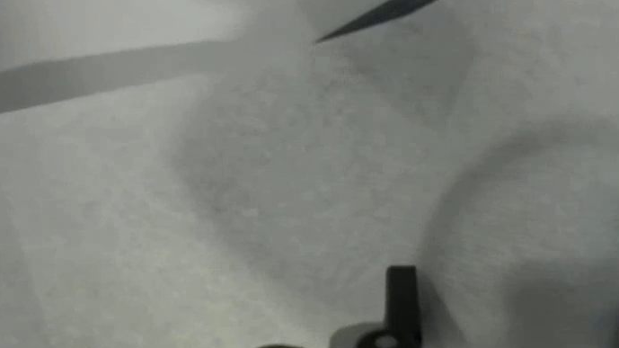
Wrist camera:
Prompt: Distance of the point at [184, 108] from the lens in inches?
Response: 7 in.

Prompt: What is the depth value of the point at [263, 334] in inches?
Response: 7 in.

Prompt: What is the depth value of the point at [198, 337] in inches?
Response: 8 in.

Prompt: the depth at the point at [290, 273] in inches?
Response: 7 in.

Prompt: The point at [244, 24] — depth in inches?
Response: 8 in.

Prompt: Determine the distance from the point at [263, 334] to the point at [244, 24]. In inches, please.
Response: 3 in.

